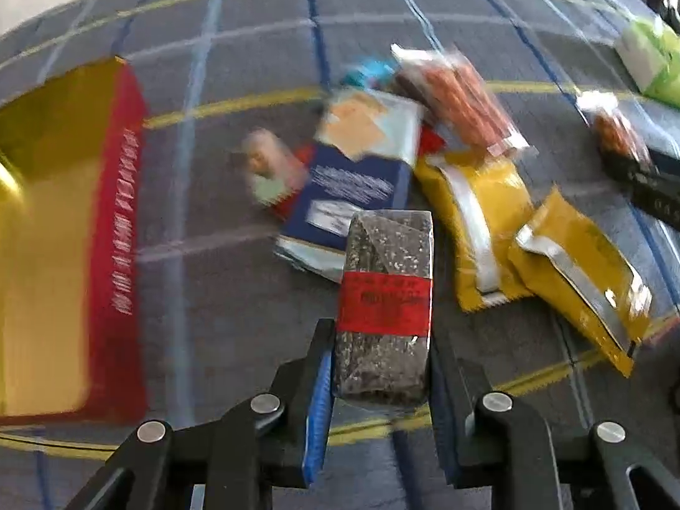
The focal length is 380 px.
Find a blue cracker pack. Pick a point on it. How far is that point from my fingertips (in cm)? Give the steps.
Where the fingertips would meet: at (381, 332), depth ≈ 13.1 cm
Blue cracker pack: at (361, 164), depth ≈ 19.8 cm
Ahead = object depth - fingertip depth = 19.8 - 13.1 = 6.7 cm
Right of the fingertips ≈ -1.1 cm
Down from the fingertips ≈ -7.0 cm
Distance = √(ahead² + right² + down²) = √(6.7² + (-1.1)² + (-7.0)²) = 9.8 cm
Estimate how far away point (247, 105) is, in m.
0.250
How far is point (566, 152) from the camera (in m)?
0.261
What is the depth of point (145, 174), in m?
0.214
